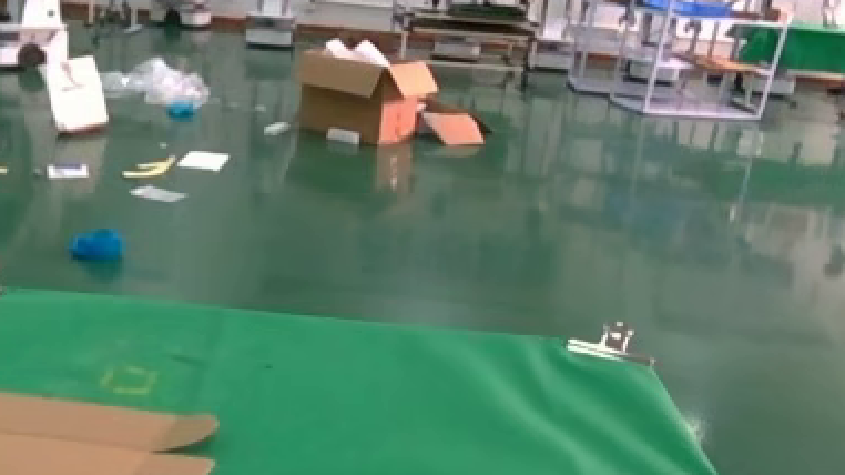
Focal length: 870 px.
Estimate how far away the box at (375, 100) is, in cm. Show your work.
True span ≈ 59.5 cm
Edge pixels: (301, 92), (418, 105)
Span in the image = sqrt((418 - 301)^2 + (105 - 92)^2) = 118 px
Distance = focal length * true span / span in the image = 870 * 59.5 / 118 = 438.7 cm
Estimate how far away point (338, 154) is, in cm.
422.3
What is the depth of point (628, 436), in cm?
64.5
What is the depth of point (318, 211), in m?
3.410
